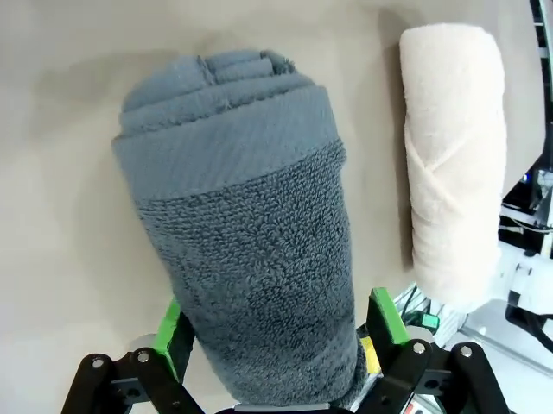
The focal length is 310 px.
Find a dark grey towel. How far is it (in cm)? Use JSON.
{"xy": [250, 241], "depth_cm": 9.5}
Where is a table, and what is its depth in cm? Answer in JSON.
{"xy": [53, 172], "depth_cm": 11.5}
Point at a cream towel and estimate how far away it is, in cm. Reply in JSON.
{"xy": [453, 154], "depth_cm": 18.0}
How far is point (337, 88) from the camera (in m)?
0.18
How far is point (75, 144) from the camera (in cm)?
11.8
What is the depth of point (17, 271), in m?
0.11
